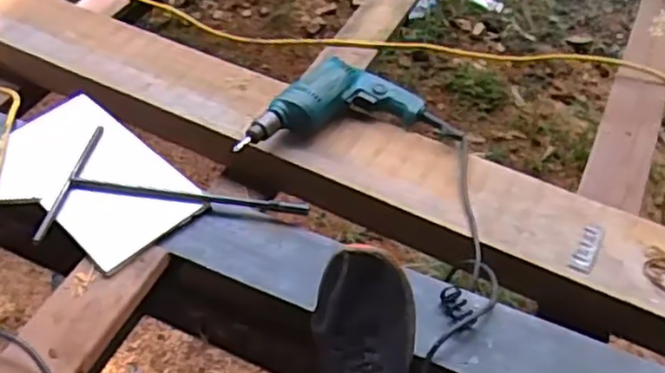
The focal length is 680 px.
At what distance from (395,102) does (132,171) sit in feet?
1.296

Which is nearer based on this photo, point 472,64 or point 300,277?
point 300,277

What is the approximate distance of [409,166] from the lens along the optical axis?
38.40 inches

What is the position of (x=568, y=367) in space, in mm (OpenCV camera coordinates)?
(241, 185, 697)

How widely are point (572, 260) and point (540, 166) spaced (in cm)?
147.6

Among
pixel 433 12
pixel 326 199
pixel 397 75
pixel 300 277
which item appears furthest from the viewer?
pixel 433 12

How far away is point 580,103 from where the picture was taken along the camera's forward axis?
8.331ft

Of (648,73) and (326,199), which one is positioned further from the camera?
(648,73)

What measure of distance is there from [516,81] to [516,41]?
13.79 inches

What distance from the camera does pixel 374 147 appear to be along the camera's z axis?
1000 millimetres

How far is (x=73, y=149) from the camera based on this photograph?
919mm

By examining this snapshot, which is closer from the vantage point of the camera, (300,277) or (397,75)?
(300,277)

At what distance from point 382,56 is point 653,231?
173.3 cm

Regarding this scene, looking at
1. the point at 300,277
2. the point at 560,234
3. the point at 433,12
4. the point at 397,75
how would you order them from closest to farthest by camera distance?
the point at 300,277 → the point at 560,234 → the point at 397,75 → the point at 433,12

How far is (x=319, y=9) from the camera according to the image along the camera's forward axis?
2890 mm

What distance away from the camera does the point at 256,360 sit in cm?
94.9

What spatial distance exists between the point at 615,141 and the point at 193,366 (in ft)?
3.877

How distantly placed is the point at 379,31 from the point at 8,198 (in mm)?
771

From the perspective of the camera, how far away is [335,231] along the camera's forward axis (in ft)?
6.577

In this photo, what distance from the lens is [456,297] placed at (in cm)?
75.5

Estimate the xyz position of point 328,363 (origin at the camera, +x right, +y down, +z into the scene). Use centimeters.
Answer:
(-0.4, 18.2, 70.3)

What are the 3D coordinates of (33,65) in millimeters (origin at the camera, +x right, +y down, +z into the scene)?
(-530, -214, 1209)

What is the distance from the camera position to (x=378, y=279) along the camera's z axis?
0.655 meters
